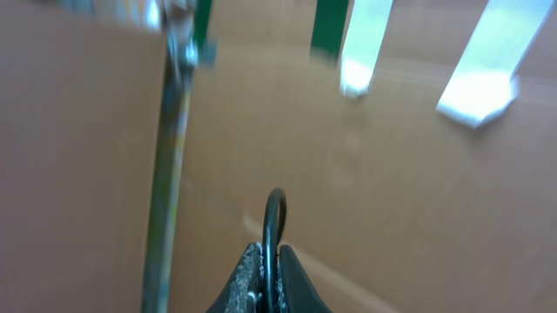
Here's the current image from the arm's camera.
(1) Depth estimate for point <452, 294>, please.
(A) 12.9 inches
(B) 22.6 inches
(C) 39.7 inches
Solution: A
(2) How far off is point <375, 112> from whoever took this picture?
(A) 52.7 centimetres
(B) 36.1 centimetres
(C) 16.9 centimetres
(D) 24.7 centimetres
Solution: B
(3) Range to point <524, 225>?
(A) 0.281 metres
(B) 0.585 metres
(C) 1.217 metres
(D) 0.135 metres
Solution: A
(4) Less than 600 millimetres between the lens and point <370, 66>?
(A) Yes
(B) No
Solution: A
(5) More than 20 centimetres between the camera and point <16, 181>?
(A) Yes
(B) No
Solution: A
